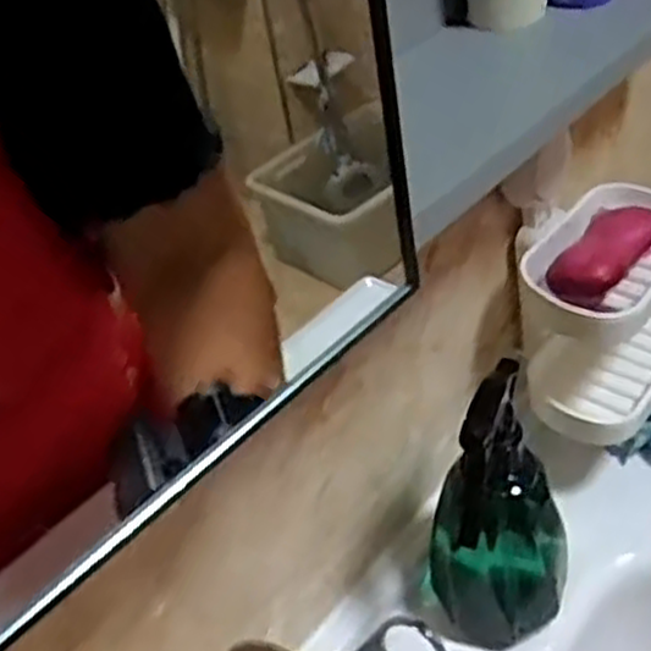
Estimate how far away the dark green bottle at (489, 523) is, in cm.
54.3
